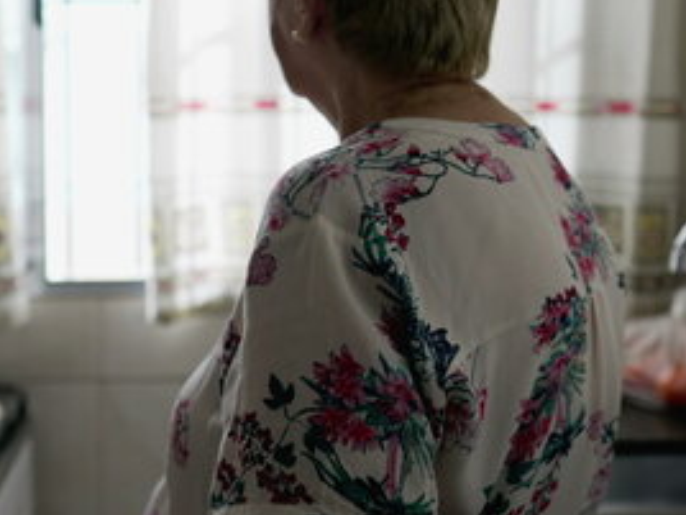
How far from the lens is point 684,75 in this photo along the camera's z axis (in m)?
1.87

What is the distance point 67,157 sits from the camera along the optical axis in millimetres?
1787

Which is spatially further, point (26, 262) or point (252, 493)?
point (26, 262)

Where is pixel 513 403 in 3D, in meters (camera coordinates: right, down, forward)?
(0.11, 0.10, 0.74)

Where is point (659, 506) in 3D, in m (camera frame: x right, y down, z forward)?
(0.44, 0.34, 1.55)

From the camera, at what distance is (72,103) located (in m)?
1.78

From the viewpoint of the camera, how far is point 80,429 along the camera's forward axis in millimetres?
1873

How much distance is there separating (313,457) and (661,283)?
132 centimetres

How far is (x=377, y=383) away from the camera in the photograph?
2.17ft

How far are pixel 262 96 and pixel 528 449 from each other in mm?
1085

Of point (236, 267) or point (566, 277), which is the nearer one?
point (566, 277)

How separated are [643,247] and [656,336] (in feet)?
0.74

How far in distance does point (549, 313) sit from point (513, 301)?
33 mm

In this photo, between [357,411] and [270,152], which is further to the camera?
[270,152]

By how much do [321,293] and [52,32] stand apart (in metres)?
1.27

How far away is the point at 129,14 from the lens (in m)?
1.77

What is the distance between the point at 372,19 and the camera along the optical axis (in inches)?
29.6

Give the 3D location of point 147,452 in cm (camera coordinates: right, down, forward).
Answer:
(-34, 33, 189)

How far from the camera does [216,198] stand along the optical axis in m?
1.76

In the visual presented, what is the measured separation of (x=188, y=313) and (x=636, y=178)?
30.2 inches

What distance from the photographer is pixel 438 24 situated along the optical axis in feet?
2.46
